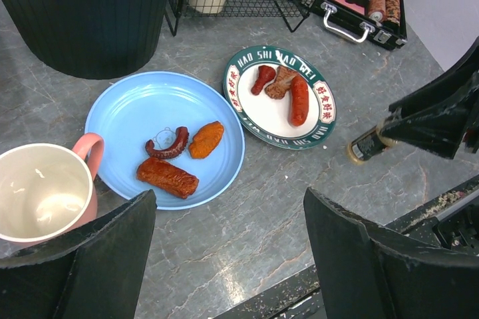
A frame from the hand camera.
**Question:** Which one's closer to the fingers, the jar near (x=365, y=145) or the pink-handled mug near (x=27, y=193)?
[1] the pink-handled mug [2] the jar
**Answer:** [1] the pink-handled mug

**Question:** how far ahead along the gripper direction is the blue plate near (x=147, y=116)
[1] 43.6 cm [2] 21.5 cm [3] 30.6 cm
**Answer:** [2] 21.5 cm

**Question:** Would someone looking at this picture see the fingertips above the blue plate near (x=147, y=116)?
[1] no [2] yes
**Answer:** [1] no

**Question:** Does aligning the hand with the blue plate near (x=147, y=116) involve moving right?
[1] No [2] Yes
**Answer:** [1] No

